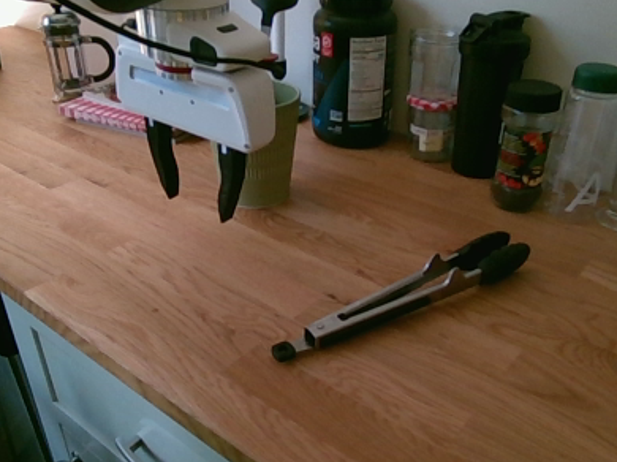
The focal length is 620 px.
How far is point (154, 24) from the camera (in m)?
0.56
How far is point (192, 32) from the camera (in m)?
0.55
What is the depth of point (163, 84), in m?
0.63
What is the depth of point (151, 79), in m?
0.64
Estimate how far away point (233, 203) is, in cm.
67.0
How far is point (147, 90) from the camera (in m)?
0.65
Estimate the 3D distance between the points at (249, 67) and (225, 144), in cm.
8.3
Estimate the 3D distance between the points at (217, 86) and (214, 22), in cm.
5.6
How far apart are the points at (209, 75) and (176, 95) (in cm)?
6.9
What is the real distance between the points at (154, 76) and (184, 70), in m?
0.06
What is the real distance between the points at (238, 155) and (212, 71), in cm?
9.7
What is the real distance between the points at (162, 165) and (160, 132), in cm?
4.0
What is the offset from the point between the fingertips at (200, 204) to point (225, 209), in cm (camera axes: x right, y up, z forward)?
3.4, -0.8, -4.0
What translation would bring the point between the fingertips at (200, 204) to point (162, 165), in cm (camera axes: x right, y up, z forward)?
-4.1, 4.4, -0.7
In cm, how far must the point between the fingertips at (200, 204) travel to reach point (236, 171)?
8.1
